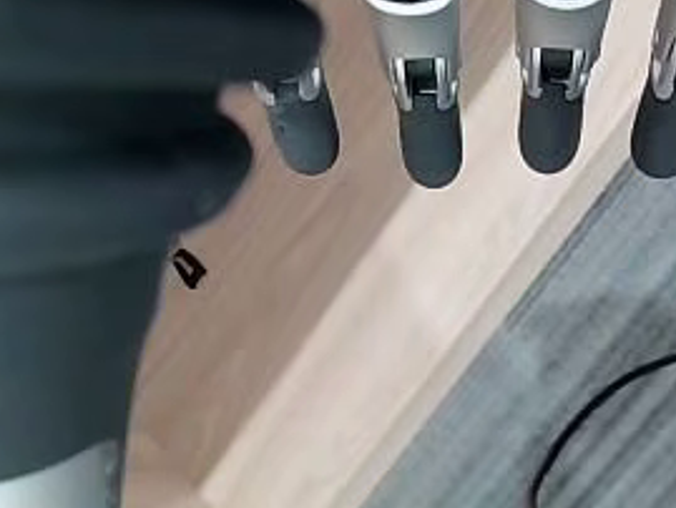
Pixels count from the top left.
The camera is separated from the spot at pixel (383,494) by 68.4 centimeters.
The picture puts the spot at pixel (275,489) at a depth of 65.7 centimeters.
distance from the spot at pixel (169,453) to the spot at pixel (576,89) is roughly 59.6 centimeters
